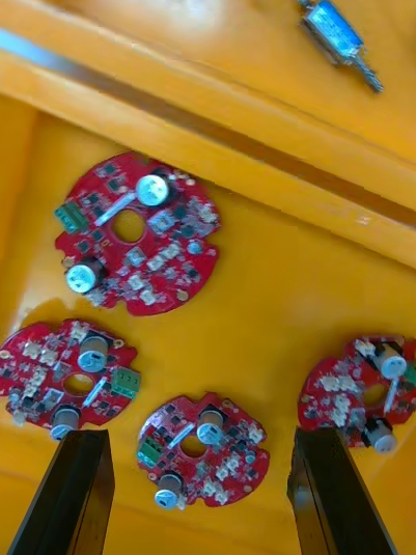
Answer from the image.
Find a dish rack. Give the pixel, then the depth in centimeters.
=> I don't see any dish rack in this image.
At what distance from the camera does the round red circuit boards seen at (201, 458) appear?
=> 29 cm.
